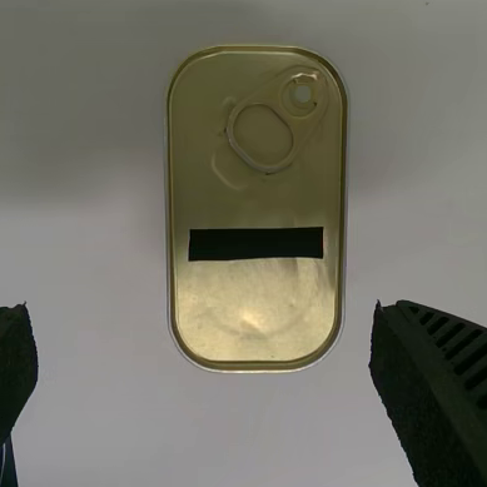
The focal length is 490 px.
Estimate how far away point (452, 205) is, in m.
0.204
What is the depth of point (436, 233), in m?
0.206
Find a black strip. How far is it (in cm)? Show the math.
Location: (210, 243)
Edge pixels: (189, 245), (322, 242)
Apparent size = √((322 − 189)² + (245 − 242)²) = 133 px
True size ≈ 4.3 cm
Distance = focal length × true size ÷ apparent size = 490 × 4.3 ÷ 133 = 15.8 cm
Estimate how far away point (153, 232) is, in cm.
20.1
